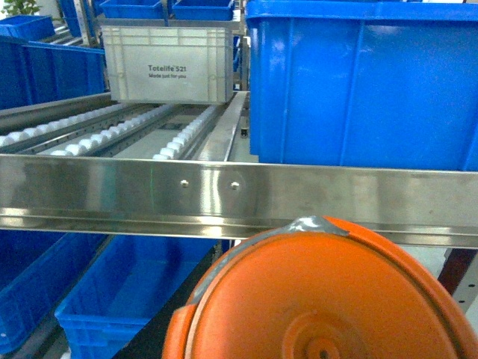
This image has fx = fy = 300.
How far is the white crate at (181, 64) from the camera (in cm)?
93.1
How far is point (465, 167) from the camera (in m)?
0.33
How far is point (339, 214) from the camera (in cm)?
34.6
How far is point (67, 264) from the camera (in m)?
0.90
